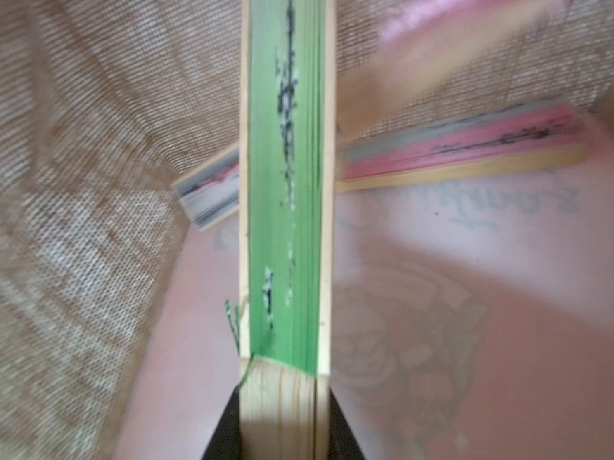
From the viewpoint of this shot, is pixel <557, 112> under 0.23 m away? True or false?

True

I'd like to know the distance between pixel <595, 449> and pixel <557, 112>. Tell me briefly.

Estimated: 0.155 m.

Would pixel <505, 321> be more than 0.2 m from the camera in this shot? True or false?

False

